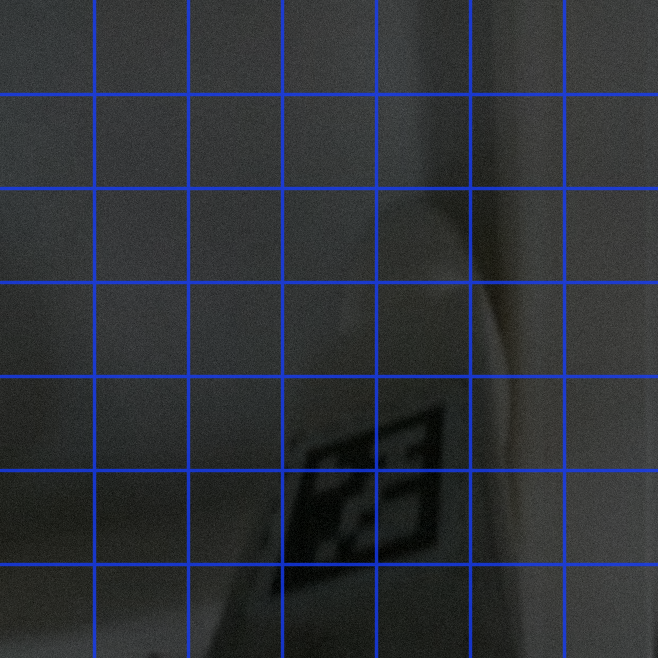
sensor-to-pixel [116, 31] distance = 0.144 meters
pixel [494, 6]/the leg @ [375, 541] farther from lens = Pixel [494, 6]
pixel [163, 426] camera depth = 0.159 meters
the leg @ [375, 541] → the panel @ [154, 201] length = 0.087 meters
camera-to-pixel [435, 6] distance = 0.139 meters
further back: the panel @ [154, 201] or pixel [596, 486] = The panel @ [154, 201]
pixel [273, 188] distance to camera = 0.148 meters
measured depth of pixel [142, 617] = 0.140 meters
